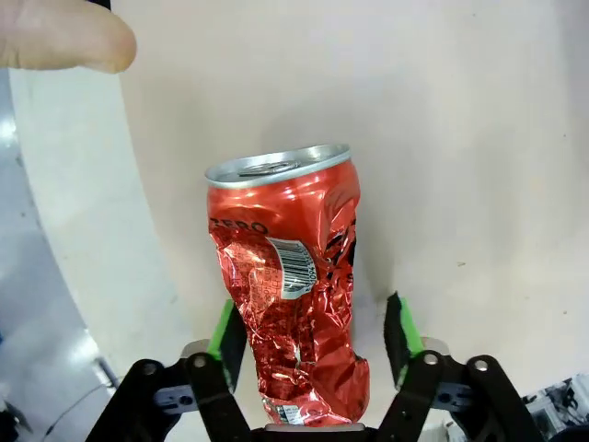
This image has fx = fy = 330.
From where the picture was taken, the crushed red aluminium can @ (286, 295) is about 11.4 cm away.
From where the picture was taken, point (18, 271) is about 119.2 cm away.
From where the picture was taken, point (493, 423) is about 7.5 cm away.
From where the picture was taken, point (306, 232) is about 10.4 cm away.
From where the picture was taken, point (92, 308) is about 128.2 cm away.
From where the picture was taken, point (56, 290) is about 130.3 cm away.
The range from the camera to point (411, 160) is 13.5 cm.
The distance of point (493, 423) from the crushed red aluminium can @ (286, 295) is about 8.1 cm.
